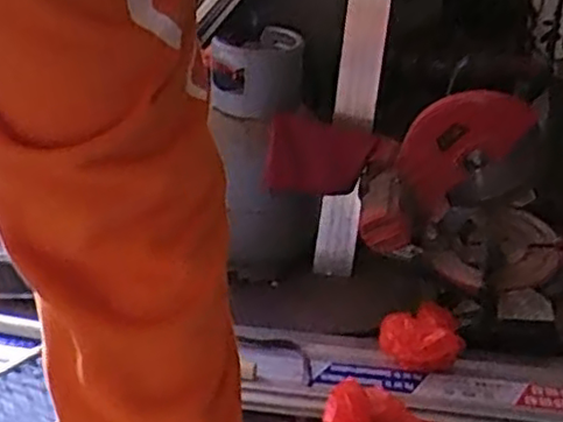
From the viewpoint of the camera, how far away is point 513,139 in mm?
1298

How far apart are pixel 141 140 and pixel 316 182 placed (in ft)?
3.987

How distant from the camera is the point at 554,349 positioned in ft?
4.326

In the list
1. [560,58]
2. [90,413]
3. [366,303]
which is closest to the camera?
[90,413]

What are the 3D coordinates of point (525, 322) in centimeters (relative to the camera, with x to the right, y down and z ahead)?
(43.3, 19.8, 130.3)

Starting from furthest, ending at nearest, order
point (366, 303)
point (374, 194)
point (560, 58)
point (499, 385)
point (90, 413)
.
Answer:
point (560, 58), point (366, 303), point (374, 194), point (499, 385), point (90, 413)

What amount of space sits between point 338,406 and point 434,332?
221 millimetres

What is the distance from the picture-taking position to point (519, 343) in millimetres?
1318

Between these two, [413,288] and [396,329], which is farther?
[413,288]

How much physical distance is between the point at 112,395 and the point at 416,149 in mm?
1209

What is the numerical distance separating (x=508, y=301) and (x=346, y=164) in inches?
16.02

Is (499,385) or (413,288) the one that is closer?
(499,385)

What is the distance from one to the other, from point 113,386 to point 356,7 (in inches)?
53.46

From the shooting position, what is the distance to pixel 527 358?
1.304 m

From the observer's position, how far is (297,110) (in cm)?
154.2

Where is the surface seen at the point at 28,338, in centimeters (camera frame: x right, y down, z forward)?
(-47.8, 24.1, 136.8)

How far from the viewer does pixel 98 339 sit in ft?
1.126

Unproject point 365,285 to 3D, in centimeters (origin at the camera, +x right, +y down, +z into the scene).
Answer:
(18.8, 16.6, 163.5)

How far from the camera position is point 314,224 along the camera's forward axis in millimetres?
1665

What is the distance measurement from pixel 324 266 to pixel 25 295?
65.5cm

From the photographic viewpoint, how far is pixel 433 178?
4.811 feet

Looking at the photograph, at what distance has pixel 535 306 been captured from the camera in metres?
1.341
